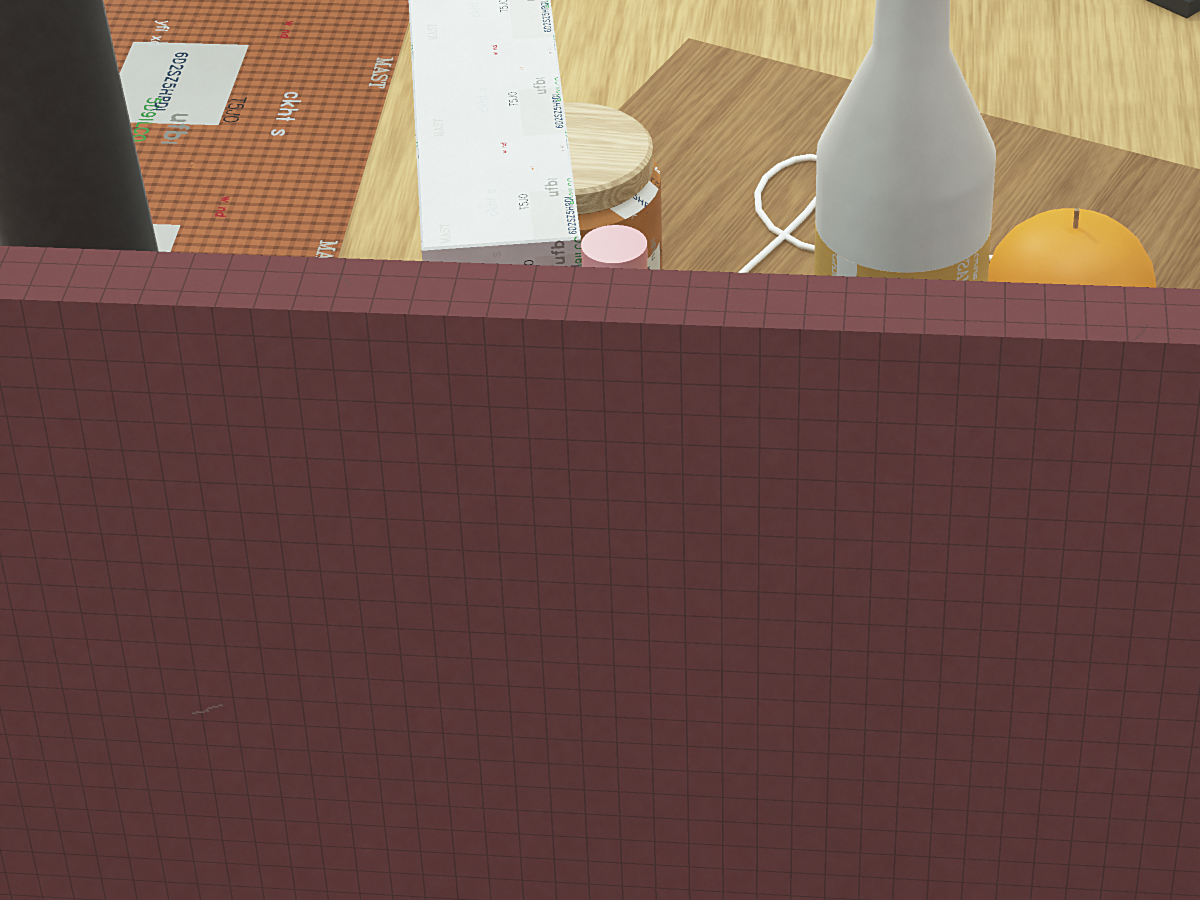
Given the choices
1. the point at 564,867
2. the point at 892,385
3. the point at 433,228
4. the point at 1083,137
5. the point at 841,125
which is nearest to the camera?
the point at 892,385

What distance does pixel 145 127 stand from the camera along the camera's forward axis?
2788 mm

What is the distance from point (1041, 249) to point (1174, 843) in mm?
689

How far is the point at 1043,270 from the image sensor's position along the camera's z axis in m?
1.358

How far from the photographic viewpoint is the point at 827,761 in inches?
27.54

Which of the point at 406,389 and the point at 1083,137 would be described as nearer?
the point at 406,389

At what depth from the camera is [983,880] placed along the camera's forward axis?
0.720 m

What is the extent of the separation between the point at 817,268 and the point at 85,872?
0.583 m

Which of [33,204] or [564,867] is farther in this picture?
[33,204]

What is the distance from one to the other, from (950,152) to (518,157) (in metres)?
0.228

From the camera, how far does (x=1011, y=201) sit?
152.2cm

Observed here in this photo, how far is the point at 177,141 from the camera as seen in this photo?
2767 mm

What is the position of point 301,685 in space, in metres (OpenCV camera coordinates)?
(-0.073, 0.057, 0.702)

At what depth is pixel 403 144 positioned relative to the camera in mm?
1584

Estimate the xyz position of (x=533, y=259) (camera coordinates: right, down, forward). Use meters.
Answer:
(-0.023, -0.067, 1.012)

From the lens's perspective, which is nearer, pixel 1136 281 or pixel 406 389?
pixel 406 389

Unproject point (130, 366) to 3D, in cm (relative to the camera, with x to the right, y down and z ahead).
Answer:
(-10.5, -1.9, 64.4)

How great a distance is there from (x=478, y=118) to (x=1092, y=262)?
399mm

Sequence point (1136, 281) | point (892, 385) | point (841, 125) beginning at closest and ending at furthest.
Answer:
point (892, 385)
point (841, 125)
point (1136, 281)

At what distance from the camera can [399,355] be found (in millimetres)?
634

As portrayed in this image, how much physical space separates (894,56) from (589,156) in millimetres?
239

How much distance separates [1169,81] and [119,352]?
1073 mm

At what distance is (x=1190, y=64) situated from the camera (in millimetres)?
1623
